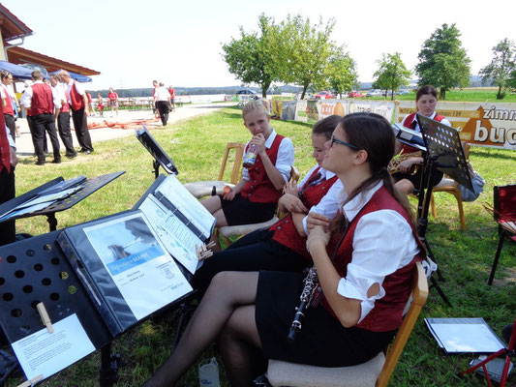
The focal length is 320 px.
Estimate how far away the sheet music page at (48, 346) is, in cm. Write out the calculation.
Edge pixels: (20, 365), (86, 332)
Real span ≈ 26.7 cm
Apparent span = √((86 − 20)² + (365 − 332)²) = 74 px
Depth = focal length × real span / apparent span = 320 × 26.7 / 74 = 115.5 cm
